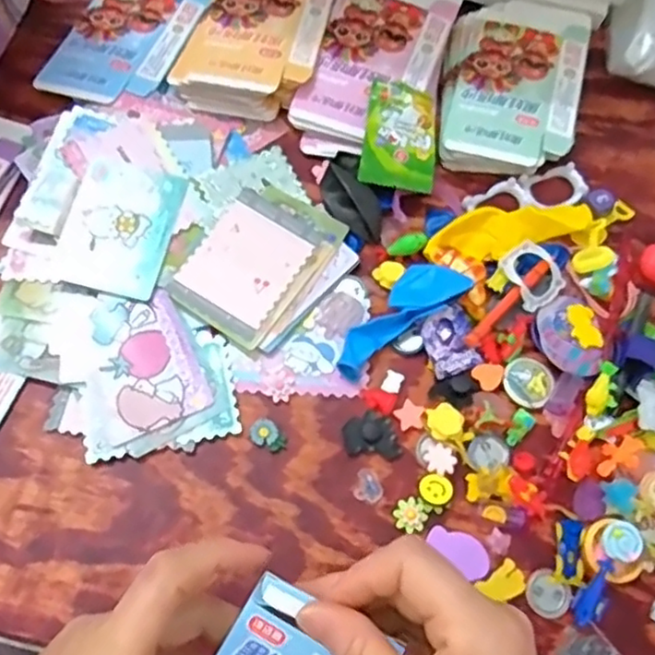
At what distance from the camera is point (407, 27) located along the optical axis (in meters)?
0.487

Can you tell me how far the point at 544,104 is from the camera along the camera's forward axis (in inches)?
18.32

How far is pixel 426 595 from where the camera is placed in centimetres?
24.9

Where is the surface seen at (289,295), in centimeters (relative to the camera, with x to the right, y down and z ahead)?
(-2.4, -2.0, 41.3)

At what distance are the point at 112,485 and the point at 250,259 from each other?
157 millimetres

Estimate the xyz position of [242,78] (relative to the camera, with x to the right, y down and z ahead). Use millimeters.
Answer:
(-58, -170, 457)

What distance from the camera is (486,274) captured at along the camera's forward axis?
1.413 feet

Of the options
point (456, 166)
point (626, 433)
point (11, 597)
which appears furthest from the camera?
point (456, 166)

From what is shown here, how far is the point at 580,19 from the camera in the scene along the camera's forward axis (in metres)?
0.495

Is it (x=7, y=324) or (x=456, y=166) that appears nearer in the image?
(x=7, y=324)

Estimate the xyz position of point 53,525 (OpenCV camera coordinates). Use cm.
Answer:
(-15.2, 11.0, 37.1)

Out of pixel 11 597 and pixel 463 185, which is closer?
pixel 11 597

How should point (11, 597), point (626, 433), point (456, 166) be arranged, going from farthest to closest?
point (456, 166), point (626, 433), point (11, 597)

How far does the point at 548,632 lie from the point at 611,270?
0.215 metres

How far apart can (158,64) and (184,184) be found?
0.347ft

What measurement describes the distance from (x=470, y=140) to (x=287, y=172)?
126mm

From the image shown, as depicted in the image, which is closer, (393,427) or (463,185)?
(393,427)

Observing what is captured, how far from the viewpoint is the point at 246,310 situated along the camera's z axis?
40.9cm

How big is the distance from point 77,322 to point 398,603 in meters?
0.252

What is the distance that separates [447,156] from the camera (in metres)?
0.459

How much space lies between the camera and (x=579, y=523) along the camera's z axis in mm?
374

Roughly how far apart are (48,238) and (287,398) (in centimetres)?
18.2

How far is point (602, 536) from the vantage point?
0.368 metres
